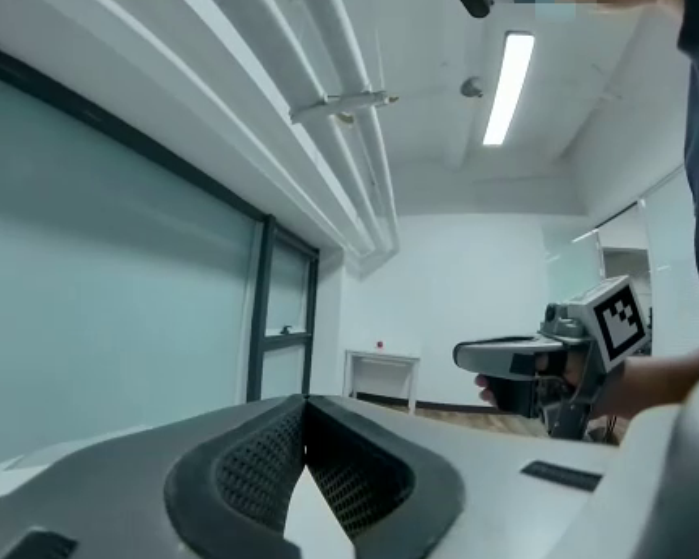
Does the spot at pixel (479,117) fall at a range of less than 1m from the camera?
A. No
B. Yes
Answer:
A
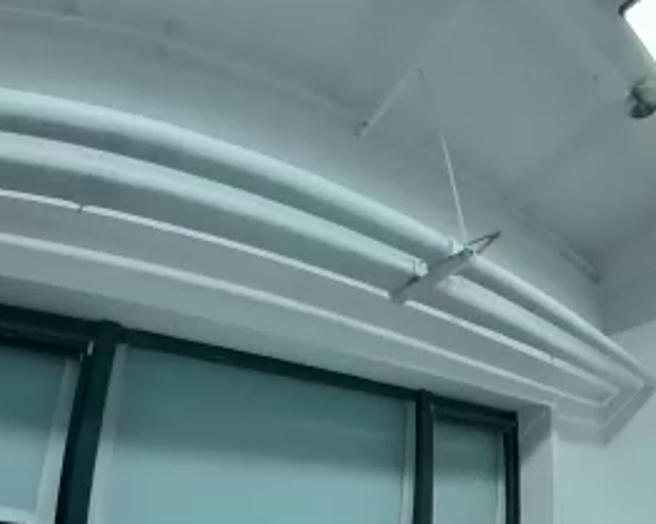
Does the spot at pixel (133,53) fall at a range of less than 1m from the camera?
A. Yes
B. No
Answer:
B
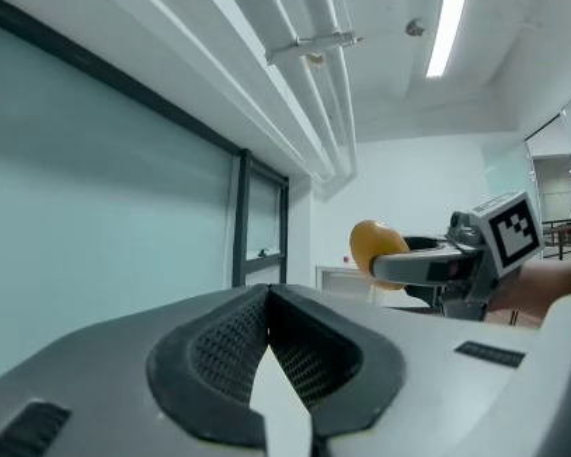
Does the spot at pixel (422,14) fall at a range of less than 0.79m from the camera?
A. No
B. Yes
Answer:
A
